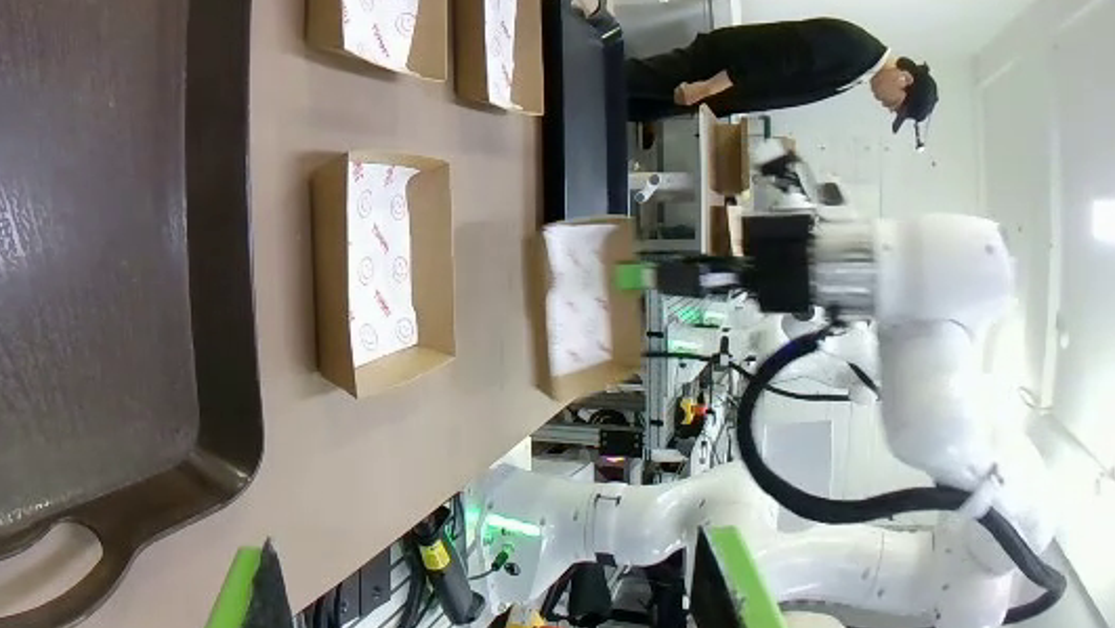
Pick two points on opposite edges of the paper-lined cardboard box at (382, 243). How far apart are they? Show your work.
True span ≈ 15.4 cm
Opposite edges: (380, 151), (386, 388)
Span in pixels = sqrt((386 - 380)^2 + (388 - 151)^2) = 237 px
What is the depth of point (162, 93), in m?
0.313
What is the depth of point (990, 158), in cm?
362.7
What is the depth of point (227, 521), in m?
0.365
